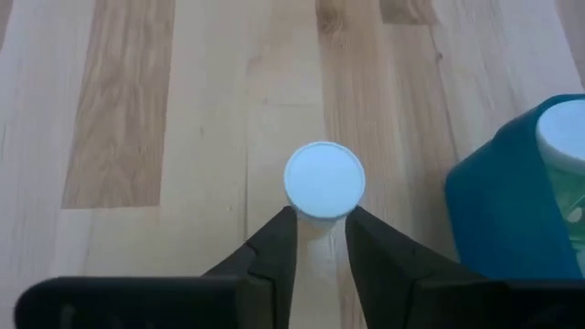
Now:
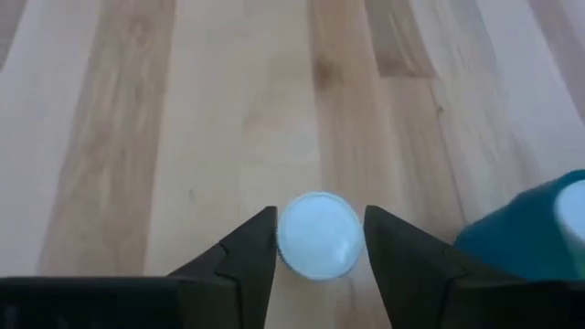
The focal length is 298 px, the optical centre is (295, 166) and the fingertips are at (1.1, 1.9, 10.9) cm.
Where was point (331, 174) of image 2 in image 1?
[333, 115]
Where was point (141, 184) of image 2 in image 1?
[153, 120]
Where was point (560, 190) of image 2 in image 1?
[541, 114]
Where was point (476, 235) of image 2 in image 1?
[466, 170]
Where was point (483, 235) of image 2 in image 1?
[472, 169]
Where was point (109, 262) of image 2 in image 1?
[127, 196]
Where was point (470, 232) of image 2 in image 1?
[460, 168]
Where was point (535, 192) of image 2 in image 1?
[519, 120]
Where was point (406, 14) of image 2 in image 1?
out of view
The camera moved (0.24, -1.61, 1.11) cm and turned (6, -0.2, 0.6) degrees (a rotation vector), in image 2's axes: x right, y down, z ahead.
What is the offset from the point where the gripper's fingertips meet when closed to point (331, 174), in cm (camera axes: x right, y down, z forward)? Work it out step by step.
Match in image 1: (333, 115)
Lens distortion: small
Corrected for the turn = (333, 115) rotated by (-6, 0.2, -0.6) degrees = (333, 146)
Shift in y = 146 − 174 = -28 px
Pixels from centre = 146 − 166 = -20 px
Depth = (focal length × move down − pixels from centre × move ahead) / shift = (298 × (-1.61) − (-20) × 1.11) / (-28) = (-479.78 − (-22.2)) / (-28) = -457.58 / (-28) = 16.3 cm
Right of the camera = (x − centre x) × depth / focal length = (331 − 295) × 16.3 / 298 = 2.0 cm
Down from the camera = (y − centre y) × depth / focal length = (174 − 166) × 16.3 / 298 = 0.4 cm
From the fingertips = (right, down, depth) − fingertips = (2.0, 0.4, 16.3) − (1.1, 1.9, 10.9) = (0.9, -1.5, 5.4) cm
If I closed now, would that point be between the fingertips? no
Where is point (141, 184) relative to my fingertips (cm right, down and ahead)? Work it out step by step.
Match in image 1: (153, 120)
Lens distortion: small
Corrected for the turn = (153, 120) rotated by (-6, 0.2, -0.6) degrees = (155, 153)
Shift in y = 153 − 184 = -31 px
Pixels from centre = 153 − 166 = -13 px
Depth = (focal length × move down − pixels from centre × move ahead) / shift = (298 × (-1.61) − (-13) × 1.11) / (-31) = (-479.78 − (-14.43)) / (-31) = -465.35 / (-31) = 15.0 cm
Right of the camera = (x − centre x) × depth / focal length = (141 − 295) × 15.0 / 298 = -7.8 cm
Down from the camera = (y − centre y) × depth / focal length = (184 − 166) × 15.0 / 298 = 0.9 cm
From the fingertips = (right, down, depth) − fingertips = (-7.8, 0.9, 15.0) − (1.1, 1.9, 10.9) = (-8.9, -1.0, 4.1) cm
If I closed now, would that point be between the fingertips? no
